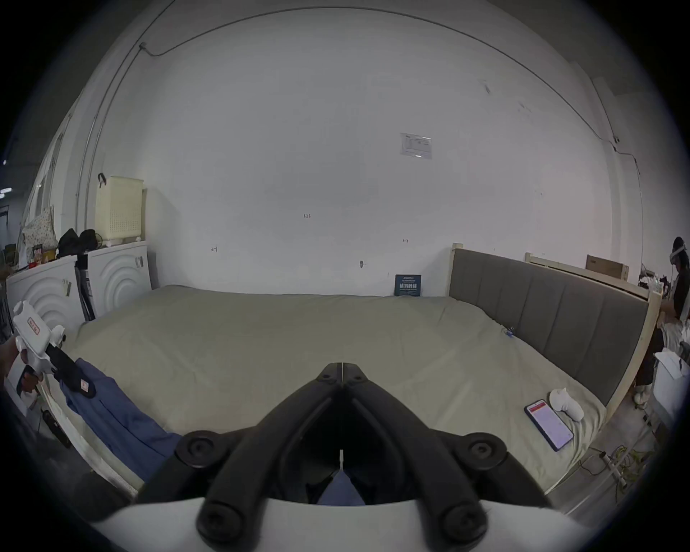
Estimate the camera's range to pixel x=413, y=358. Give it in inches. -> Approx. 22.0 inches.
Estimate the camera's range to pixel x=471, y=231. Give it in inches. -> Approx. 47.6 inches.
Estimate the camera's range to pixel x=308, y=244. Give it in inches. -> Approx. 47.0 inches.
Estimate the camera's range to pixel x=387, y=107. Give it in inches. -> Approx. 40.0 inches.
